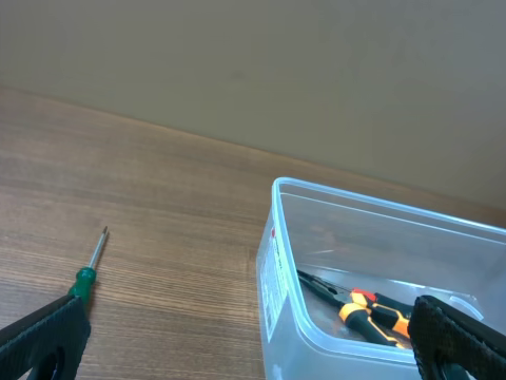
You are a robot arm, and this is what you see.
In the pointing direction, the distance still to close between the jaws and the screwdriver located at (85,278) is 145 millimetres.
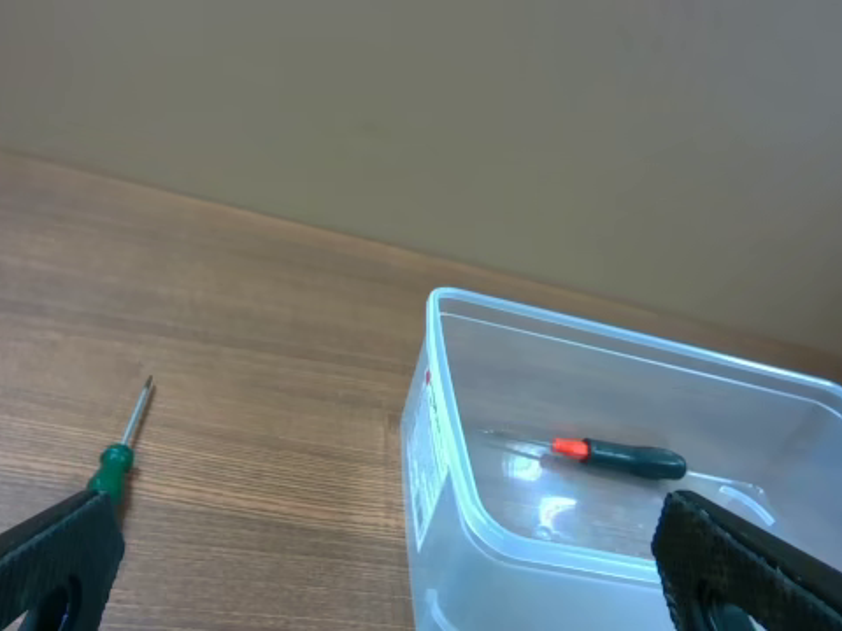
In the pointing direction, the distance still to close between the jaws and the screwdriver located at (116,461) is 145 millimetres.
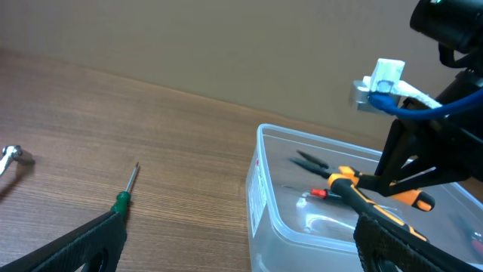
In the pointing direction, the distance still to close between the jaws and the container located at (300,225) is 176 millimetres.
